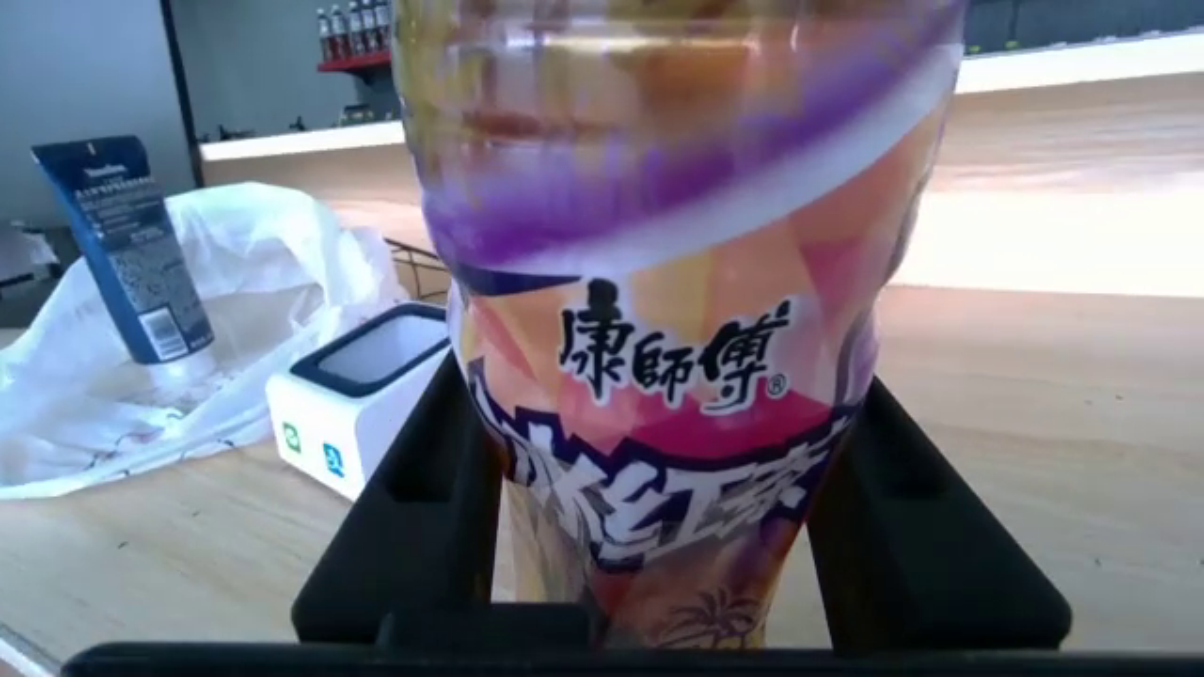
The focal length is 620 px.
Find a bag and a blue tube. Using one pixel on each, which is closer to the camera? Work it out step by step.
Bag: pixel (294, 275), depth ≈ 58.4 cm
Blue tube: pixel (98, 170), depth ≈ 44.5 cm
Comparison: 44.5 < 58.4
Answer: blue tube
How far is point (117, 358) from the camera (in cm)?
50.5
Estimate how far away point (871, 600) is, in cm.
7.9
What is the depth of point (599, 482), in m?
0.08
